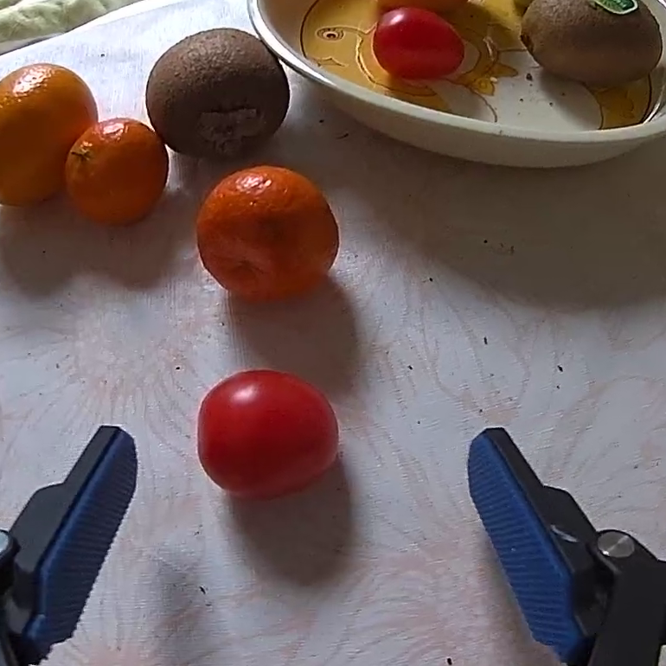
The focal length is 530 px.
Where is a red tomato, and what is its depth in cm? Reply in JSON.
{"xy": [266, 430], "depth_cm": 11.4}
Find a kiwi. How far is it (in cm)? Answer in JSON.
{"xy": [219, 90], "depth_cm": 16.2}
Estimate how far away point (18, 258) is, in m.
0.180
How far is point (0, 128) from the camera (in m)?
0.159
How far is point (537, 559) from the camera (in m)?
0.074
